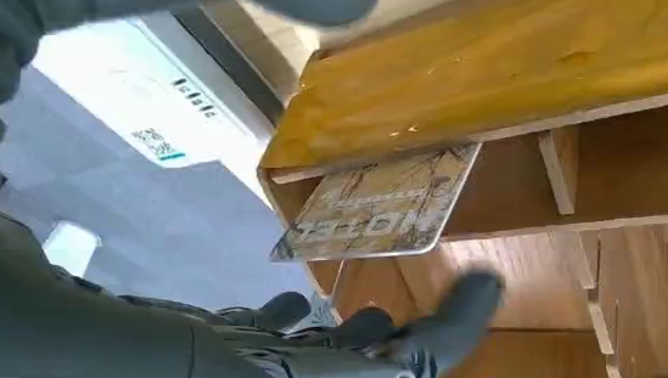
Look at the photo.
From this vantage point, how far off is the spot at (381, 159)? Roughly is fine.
about 0.16 m
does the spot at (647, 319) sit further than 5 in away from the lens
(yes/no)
yes
